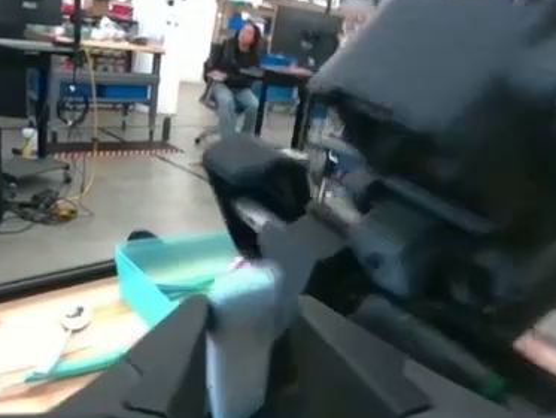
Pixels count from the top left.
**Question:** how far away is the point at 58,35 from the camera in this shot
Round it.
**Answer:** 11 ft

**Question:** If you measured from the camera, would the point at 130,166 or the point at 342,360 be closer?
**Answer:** the point at 342,360

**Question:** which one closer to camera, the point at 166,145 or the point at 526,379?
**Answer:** the point at 526,379

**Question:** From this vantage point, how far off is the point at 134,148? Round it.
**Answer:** 16 ft

